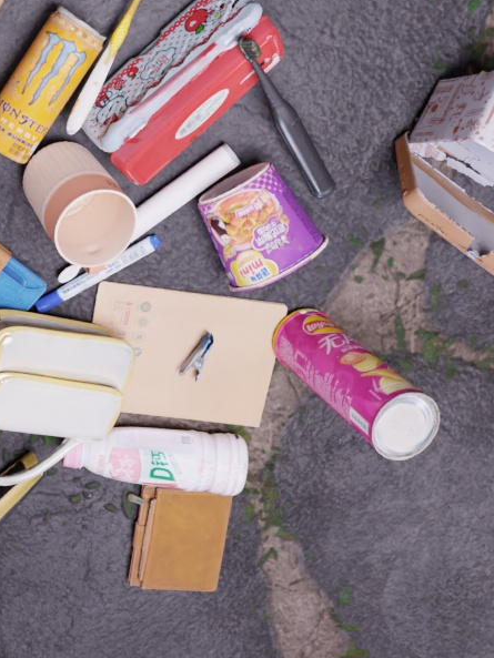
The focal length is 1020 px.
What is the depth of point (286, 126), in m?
0.973
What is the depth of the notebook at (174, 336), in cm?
110.3
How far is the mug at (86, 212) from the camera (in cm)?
98.6
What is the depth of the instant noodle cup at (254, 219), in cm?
101.8
